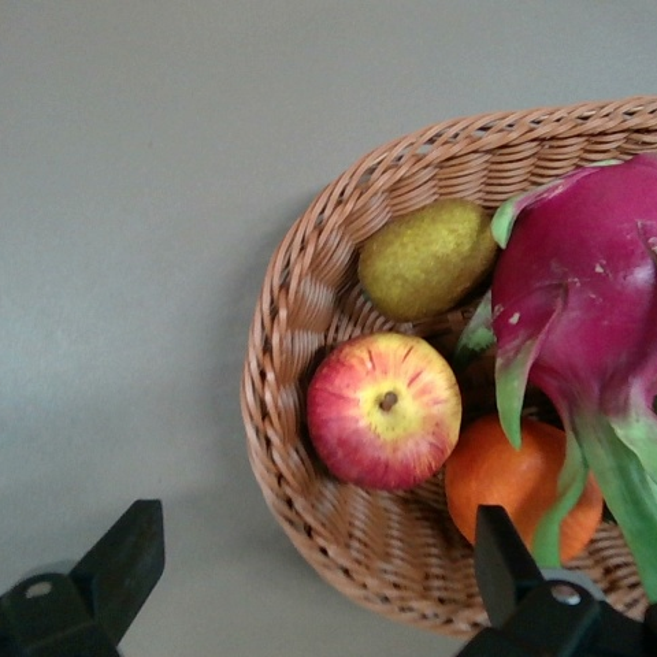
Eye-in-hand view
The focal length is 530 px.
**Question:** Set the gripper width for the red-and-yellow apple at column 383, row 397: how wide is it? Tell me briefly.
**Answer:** The physical width of the red-and-yellow apple at column 383, row 397 comes out to 2.6 in.

